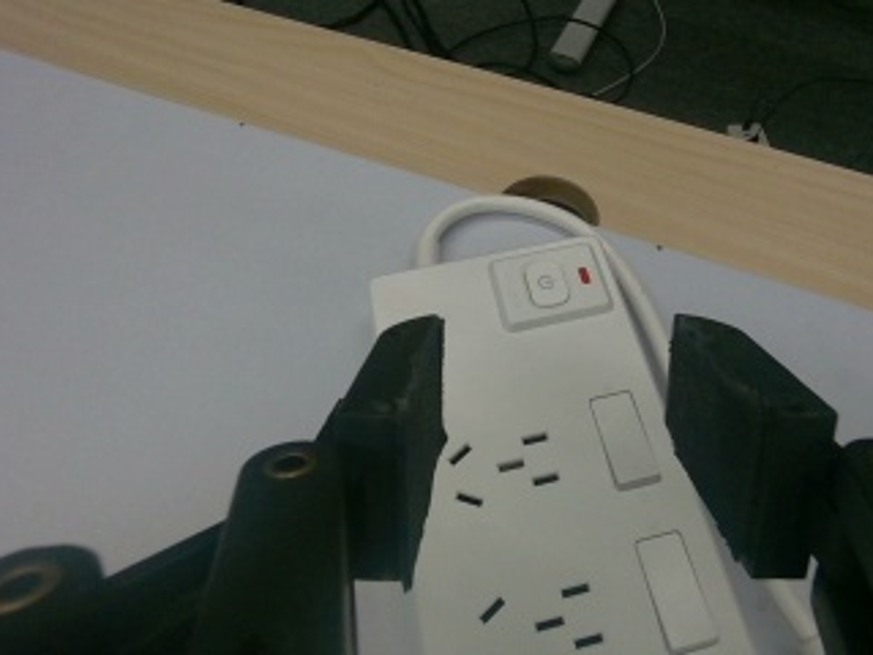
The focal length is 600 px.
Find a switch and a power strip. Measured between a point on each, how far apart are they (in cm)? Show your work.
Switch: at (675, 590), depth ≈ 16.0 cm
Power strip: at (571, 566), depth ≈ 16.4 cm
Difference in the image plane ≈ 2.8 cm
Depth difference = 16.4 - 16.0 = 0.4 cm
Total distance = √(difference in the image plane² + depth difference²) = √(2.8² + 0.4²) = 2.8 cm
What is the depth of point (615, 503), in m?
0.17
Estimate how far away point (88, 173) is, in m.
0.27
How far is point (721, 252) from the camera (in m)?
0.27
